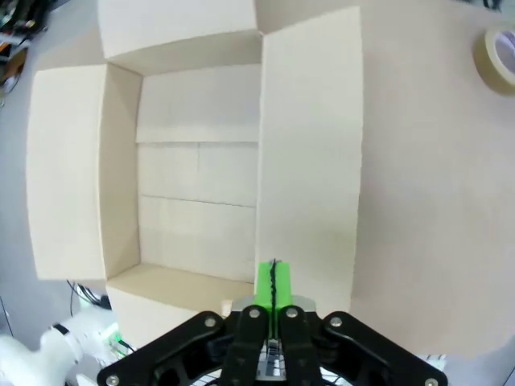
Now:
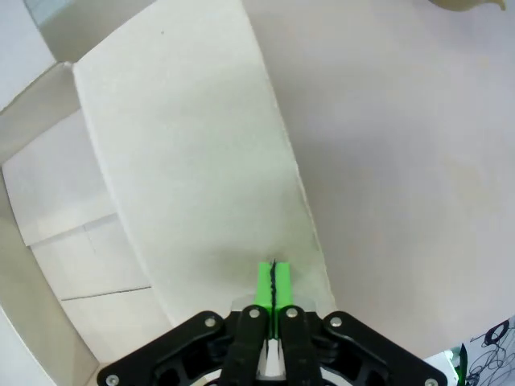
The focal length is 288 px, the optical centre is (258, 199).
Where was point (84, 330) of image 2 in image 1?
[147, 226]
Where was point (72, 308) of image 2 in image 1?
[149, 204]
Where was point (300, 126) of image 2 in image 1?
[377, 133]
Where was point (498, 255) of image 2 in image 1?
[487, 286]
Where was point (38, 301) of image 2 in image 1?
[125, 185]
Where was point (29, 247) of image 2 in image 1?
[137, 144]
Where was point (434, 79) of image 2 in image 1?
[472, 134]
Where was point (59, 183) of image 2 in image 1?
[194, 108]
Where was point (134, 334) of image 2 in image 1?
[192, 242]
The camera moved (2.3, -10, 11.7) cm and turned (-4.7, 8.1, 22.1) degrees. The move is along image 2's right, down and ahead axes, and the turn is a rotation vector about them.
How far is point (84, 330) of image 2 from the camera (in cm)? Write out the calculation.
Same point in image 1: (147, 226)
Lens distortion: too large to triangulate
Depth ≈ 34.2 cm
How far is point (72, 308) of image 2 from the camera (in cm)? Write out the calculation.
Same point in image 1: (149, 204)
Lens distortion: too large to triangulate
Depth ≈ 33.2 cm
